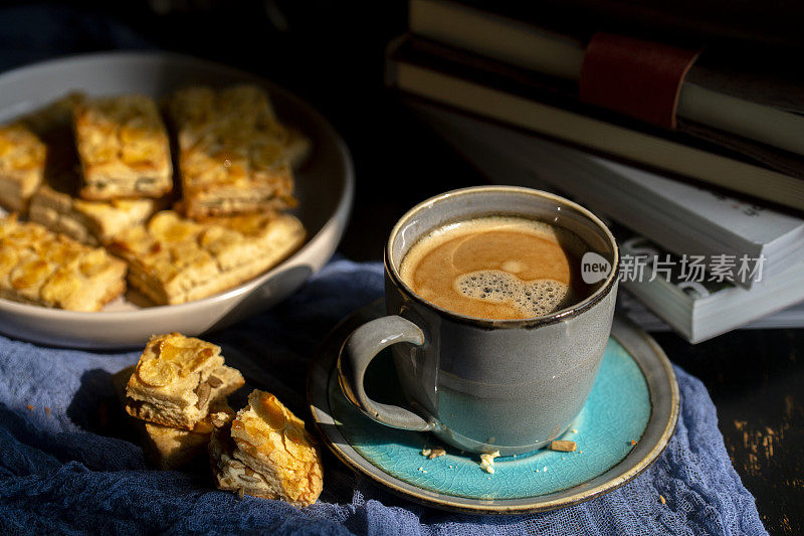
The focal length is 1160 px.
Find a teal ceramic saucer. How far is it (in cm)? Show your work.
Pixel: (519, 480)
Edges: (323, 434), (672, 431)
Apparent span = √((672 - 323)² + (434 - 431)²) = 349 px
Physical span ≈ 14.0 cm
Depth = focal length · physical span / apparent span = 1160 · 14.0 / 349 = 46.5 cm
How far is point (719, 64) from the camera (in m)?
0.545
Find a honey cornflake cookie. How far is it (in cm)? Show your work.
Pixel: (203, 252)
Edges: (129, 264), (304, 236)
Apparent span = √((304 - 129)² + (264 - 236)²) = 177 px
Physical span ≈ 8.7 cm
Depth = focal length · physical span / apparent span = 1160 · 8.7 / 177 = 57.0 cm
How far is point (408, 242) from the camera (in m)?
0.475
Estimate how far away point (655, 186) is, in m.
0.560
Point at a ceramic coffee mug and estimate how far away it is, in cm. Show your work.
Pixel: (486, 353)
Edges: (388, 425), (603, 224)
Apparent span = √((603 - 388)² + (425 - 224)²) = 294 px
Physical span ≈ 11.2 cm
Depth = focal length · physical span / apparent span = 1160 · 11.2 / 294 = 44.2 cm
